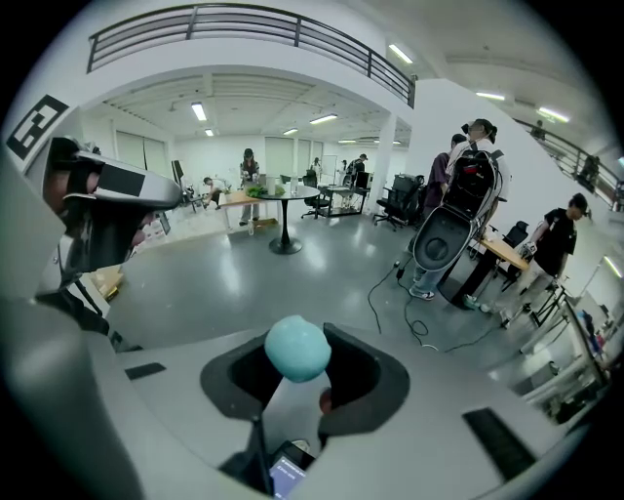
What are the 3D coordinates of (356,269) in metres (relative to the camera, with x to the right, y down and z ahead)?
(0.507, 0.229, 1.651)

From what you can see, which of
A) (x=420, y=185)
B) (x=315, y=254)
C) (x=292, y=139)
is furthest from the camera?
(x=292, y=139)

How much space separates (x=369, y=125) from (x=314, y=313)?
17.795ft

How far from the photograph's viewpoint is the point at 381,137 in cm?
272.0

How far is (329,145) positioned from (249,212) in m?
4.278

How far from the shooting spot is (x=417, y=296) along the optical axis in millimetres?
1272

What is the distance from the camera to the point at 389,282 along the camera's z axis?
147.2 centimetres

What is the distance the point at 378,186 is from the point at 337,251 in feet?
7.432

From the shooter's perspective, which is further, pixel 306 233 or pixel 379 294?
pixel 306 233

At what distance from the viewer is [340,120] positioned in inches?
140.73

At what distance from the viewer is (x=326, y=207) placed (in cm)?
326.4

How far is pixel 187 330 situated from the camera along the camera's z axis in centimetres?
85.3

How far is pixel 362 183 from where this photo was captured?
147.20 inches

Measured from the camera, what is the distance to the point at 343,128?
418.7cm

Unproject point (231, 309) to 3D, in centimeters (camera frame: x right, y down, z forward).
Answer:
(-67.4, 49.9, 109.1)

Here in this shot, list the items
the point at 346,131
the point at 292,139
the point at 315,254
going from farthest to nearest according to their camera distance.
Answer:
the point at 292,139 → the point at 346,131 → the point at 315,254

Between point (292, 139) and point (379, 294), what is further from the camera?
point (292, 139)

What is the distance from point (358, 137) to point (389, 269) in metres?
5.406

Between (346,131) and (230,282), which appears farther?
(346,131)

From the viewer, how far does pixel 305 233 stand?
230.7cm

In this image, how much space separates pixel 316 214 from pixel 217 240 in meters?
1.964

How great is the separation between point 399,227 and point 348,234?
53.88 inches

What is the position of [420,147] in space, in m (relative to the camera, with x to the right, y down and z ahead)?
(2.668, -2.494, 2.719)
